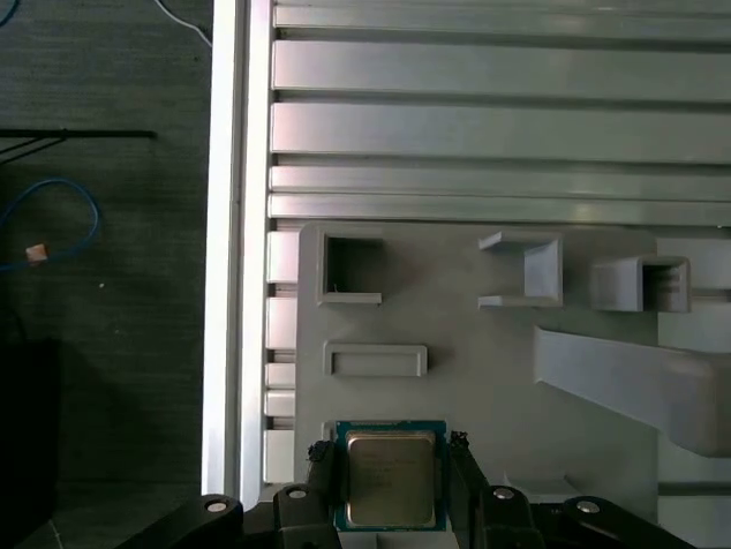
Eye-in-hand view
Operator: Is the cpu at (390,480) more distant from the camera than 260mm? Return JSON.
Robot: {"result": false}
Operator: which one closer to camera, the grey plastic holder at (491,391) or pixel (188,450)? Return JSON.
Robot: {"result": "grey plastic holder at (491,391)"}
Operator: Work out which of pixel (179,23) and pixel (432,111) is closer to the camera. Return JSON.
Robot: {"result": "pixel (432,111)"}
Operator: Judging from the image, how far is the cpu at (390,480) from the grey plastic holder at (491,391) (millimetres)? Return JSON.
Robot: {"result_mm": 139}
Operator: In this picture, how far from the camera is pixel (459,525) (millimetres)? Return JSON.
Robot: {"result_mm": 126}
